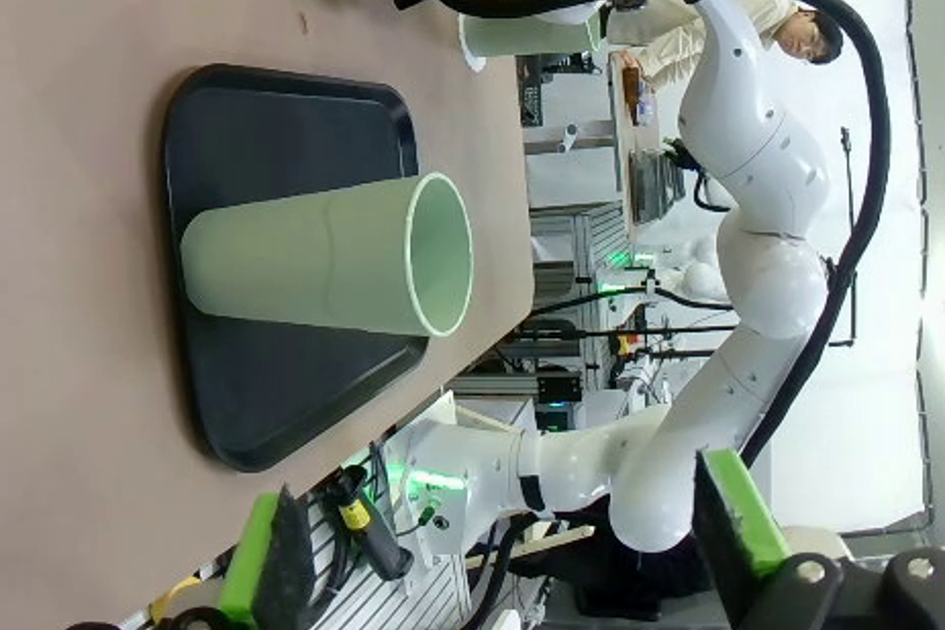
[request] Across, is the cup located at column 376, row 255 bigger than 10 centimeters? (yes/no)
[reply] no
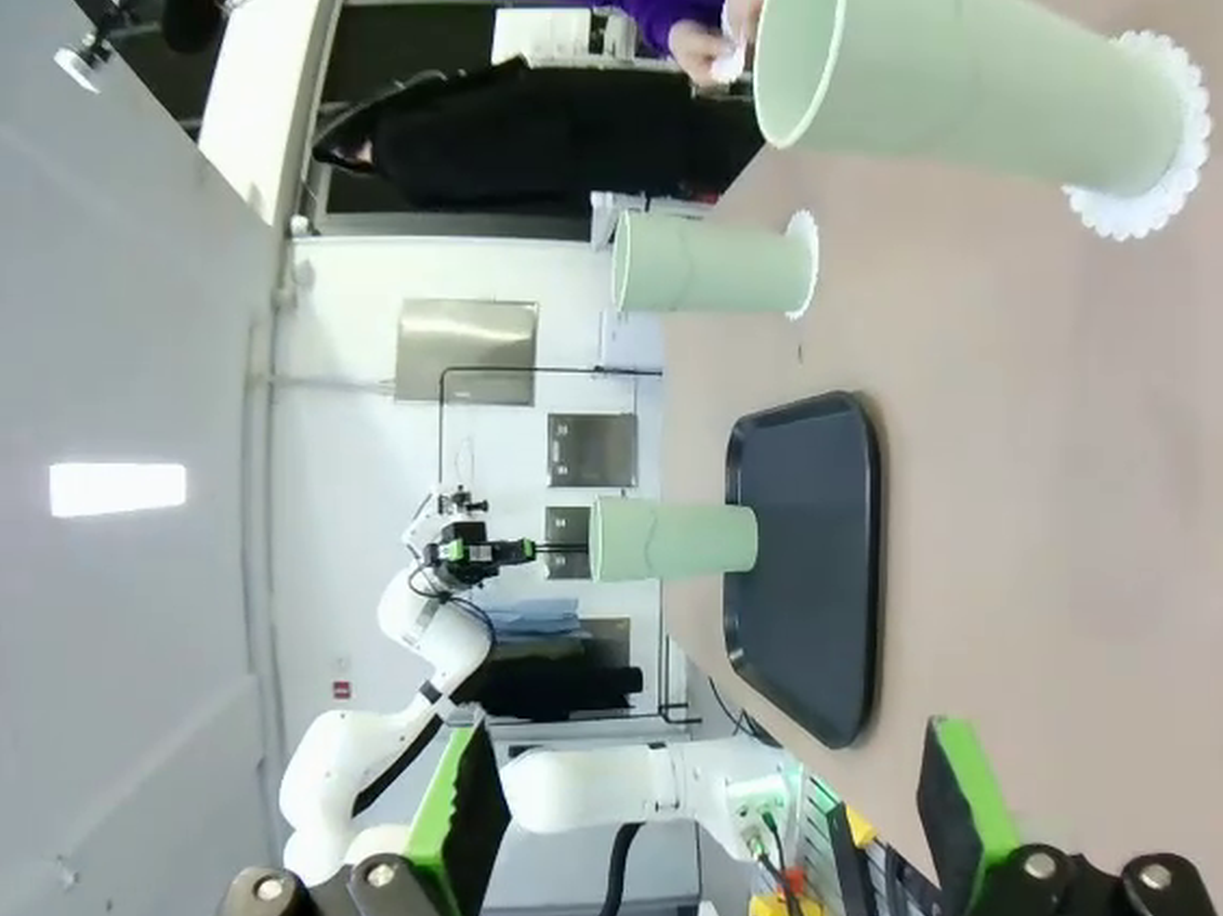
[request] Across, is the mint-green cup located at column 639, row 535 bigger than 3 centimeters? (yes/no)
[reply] yes
